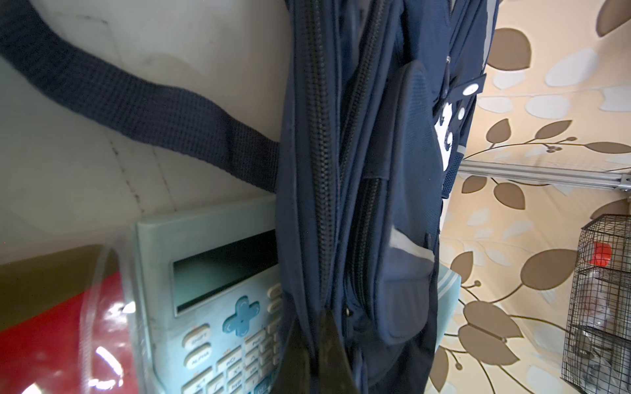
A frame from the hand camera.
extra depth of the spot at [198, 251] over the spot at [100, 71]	28 millimeters
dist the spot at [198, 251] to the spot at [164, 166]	36 millimeters
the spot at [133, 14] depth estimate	74 millimeters
